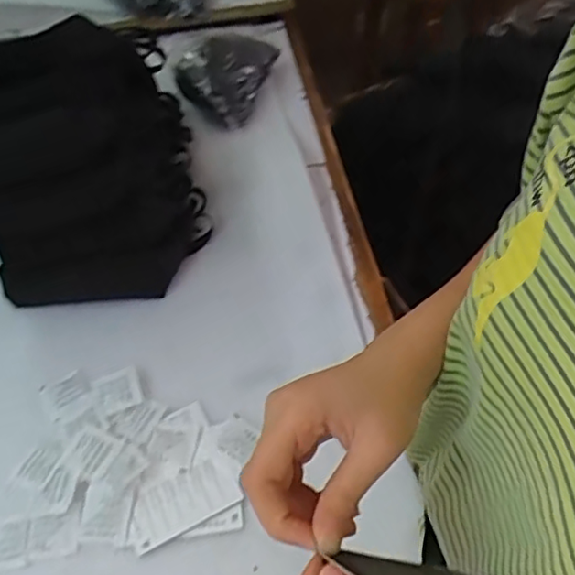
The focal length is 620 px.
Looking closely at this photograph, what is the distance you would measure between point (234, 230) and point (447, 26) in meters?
1.02

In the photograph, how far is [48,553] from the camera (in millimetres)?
470

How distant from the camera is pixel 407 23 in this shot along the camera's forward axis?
156.8 centimetres

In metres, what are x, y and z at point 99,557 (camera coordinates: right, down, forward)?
(-0.143, 0.205, 0.468)

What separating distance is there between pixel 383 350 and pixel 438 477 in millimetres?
104

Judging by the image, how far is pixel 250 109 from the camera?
2.582ft

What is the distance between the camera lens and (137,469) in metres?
0.50

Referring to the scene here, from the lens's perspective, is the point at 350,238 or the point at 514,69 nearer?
the point at 350,238

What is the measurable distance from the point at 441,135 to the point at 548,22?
319mm

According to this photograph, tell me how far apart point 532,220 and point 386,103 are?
84.8 cm

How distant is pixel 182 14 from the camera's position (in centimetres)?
86.9

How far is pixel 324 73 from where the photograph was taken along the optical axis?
5.168 feet

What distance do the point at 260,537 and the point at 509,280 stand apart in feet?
0.96

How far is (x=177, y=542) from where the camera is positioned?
0.47 m

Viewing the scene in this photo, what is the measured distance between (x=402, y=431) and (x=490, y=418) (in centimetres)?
4.5

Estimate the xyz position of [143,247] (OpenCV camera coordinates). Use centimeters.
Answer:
(-14.3, -3.9, 61.0)

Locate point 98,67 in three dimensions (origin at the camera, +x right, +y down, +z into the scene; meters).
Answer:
(-0.171, -0.199, 0.557)

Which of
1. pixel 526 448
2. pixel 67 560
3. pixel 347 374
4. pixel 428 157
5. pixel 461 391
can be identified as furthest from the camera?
pixel 428 157

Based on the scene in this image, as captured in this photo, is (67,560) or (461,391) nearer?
(461,391)

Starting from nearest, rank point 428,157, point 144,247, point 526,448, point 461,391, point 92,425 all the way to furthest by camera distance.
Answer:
point 526,448 < point 461,391 < point 92,425 < point 144,247 < point 428,157

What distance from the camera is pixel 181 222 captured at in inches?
25.31

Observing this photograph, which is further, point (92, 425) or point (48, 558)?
point (92, 425)

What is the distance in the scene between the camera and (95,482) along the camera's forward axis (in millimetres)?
496
